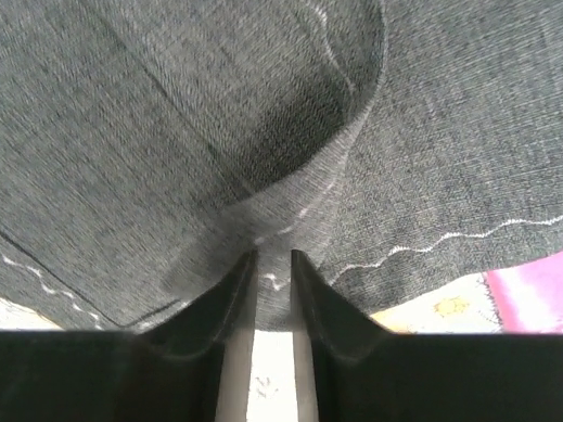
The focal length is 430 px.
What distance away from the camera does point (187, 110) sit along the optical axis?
14.4 centimetres

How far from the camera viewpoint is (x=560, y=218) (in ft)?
0.497

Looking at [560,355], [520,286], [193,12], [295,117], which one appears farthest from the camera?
[520,286]

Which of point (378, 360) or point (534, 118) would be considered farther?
point (534, 118)

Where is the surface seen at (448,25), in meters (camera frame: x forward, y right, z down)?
(0.125, 0.049, -0.055)

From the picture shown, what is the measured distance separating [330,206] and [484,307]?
13.5 cm

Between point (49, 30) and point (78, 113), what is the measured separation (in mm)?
27

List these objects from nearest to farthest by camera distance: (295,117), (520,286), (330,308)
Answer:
(330,308)
(295,117)
(520,286)

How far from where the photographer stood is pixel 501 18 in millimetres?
119

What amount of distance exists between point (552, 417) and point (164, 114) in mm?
136

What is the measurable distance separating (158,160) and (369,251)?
3.80 inches

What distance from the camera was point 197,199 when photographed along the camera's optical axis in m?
0.167

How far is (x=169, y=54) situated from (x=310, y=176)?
0.192 feet

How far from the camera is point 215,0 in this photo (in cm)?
12.4

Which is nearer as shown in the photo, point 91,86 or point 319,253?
point 91,86

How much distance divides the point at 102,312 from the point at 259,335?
8.0 cm

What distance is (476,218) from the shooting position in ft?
0.539

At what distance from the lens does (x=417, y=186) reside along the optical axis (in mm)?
164

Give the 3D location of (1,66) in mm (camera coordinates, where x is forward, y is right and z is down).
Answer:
(128, -86, -44)

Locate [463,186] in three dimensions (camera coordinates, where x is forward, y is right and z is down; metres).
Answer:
(0.158, 0.067, -0.009)

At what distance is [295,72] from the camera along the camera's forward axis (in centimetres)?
14.0

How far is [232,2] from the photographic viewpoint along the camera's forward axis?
12.5 centimetres

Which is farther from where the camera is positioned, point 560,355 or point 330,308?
point 330,308
